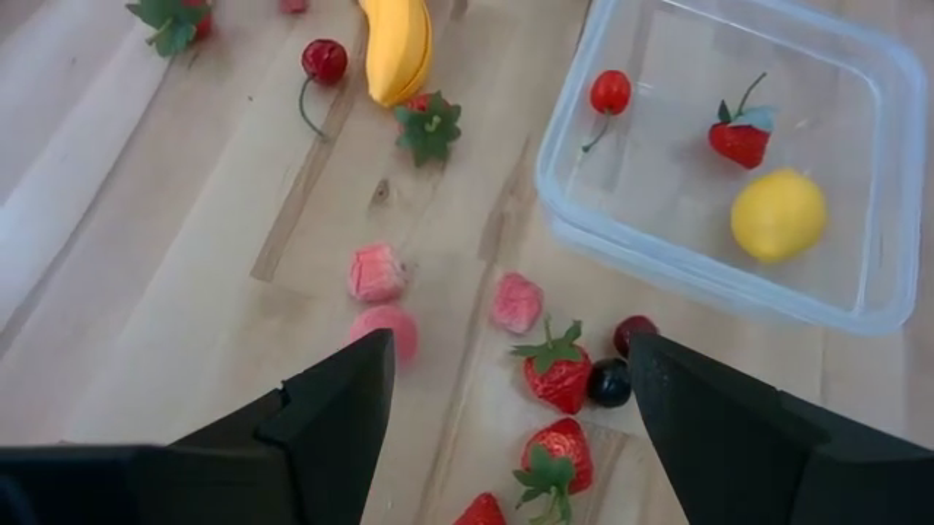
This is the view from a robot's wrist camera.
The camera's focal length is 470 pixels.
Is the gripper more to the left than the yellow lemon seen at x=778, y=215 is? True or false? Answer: true
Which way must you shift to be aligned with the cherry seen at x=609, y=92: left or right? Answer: right
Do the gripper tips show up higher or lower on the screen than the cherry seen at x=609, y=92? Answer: lower
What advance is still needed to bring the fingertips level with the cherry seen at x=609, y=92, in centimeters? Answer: 19.6 centimeters
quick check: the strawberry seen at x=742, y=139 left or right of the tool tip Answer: right
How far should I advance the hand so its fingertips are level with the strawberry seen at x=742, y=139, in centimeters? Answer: 18.7 centimeters
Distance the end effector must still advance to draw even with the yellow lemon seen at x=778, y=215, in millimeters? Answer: 137 millimeters
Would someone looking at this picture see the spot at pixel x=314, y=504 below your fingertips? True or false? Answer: true
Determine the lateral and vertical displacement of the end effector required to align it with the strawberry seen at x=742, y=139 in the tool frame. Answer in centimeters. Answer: 14.7 centimeters right; 3.3 centimeters up
